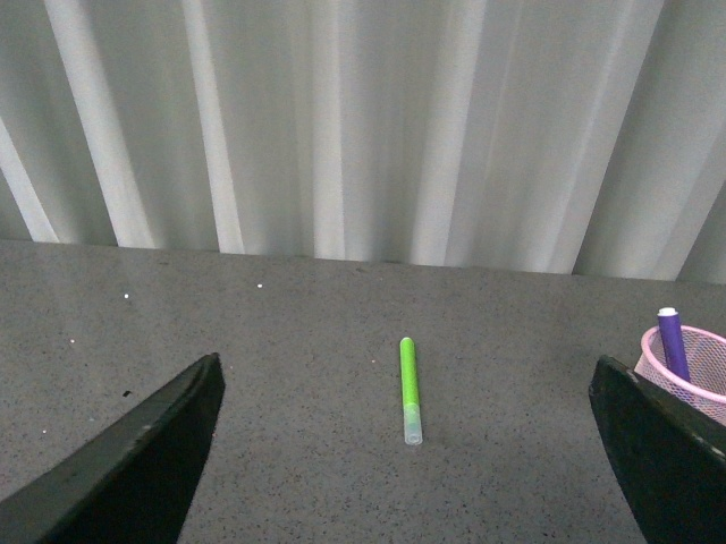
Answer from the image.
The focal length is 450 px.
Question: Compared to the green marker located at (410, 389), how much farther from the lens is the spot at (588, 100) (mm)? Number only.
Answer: 90

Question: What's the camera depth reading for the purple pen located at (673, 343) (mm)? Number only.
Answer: 389

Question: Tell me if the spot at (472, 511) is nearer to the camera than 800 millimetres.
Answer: yep

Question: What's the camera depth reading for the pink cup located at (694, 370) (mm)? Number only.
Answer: 416

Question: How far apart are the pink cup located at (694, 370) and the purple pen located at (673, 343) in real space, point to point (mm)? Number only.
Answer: 55

